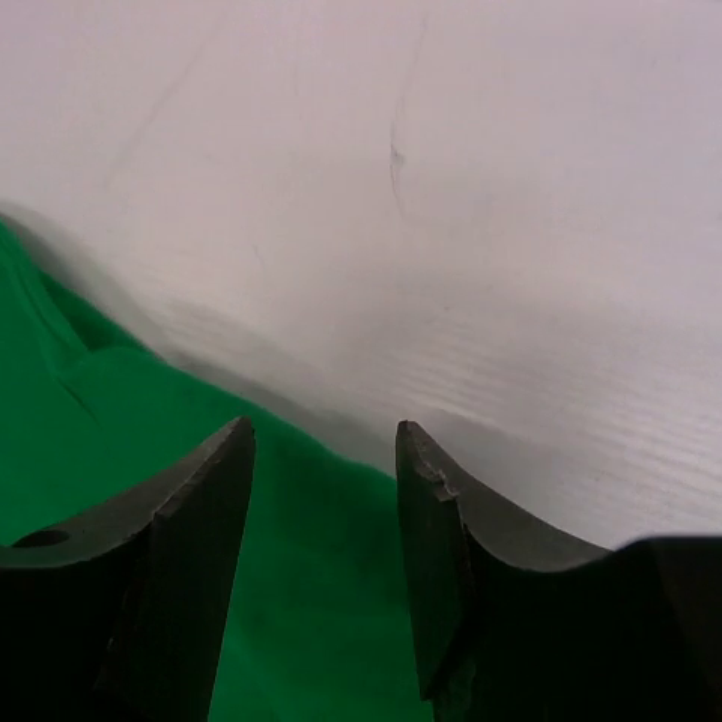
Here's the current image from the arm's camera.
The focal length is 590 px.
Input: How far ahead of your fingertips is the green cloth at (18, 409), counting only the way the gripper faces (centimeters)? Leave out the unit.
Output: 5.6
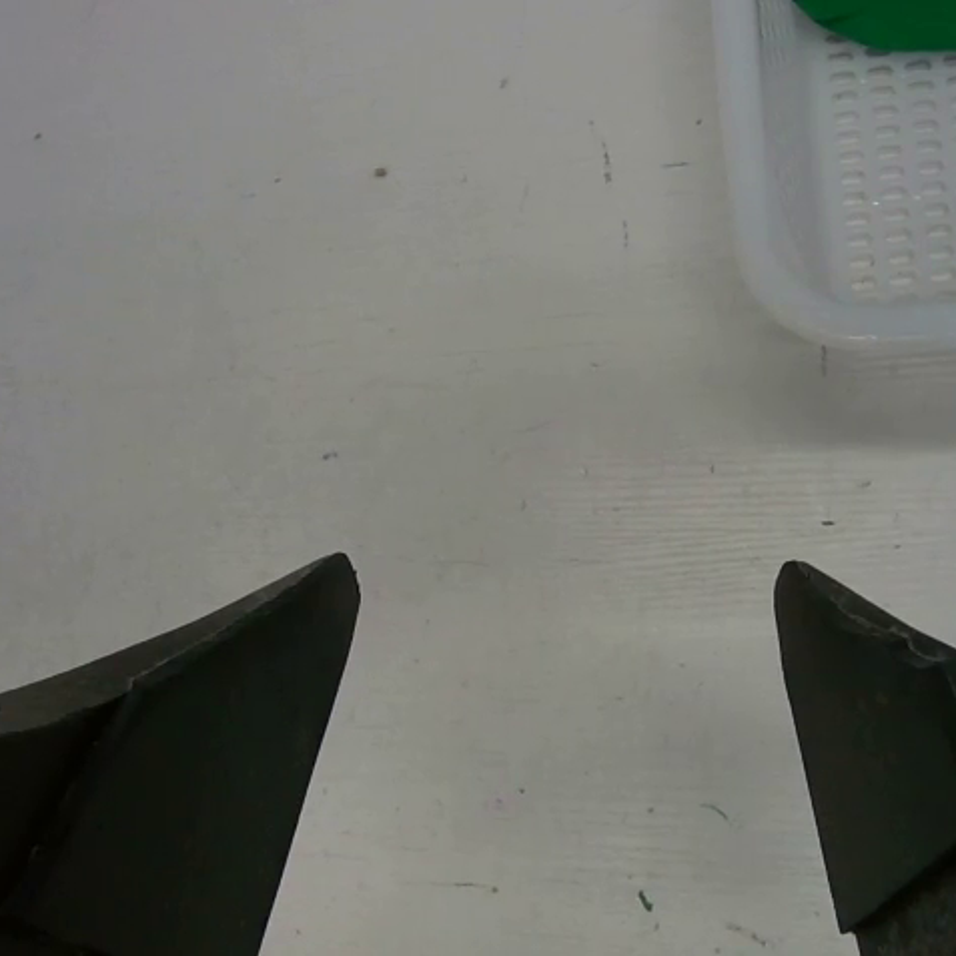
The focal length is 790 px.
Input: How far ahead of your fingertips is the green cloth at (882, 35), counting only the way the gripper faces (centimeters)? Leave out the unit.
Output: 28.0
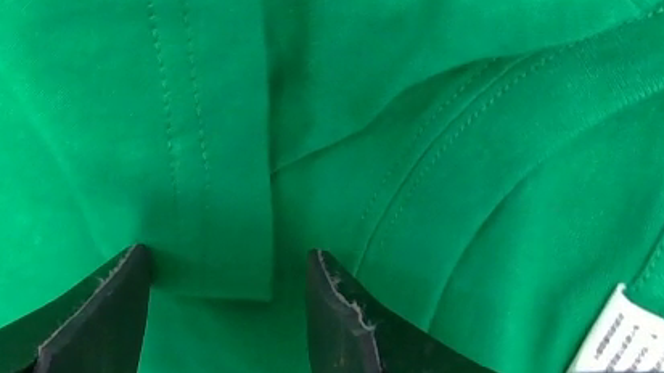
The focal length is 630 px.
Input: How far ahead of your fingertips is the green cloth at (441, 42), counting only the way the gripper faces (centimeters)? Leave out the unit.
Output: 2.8
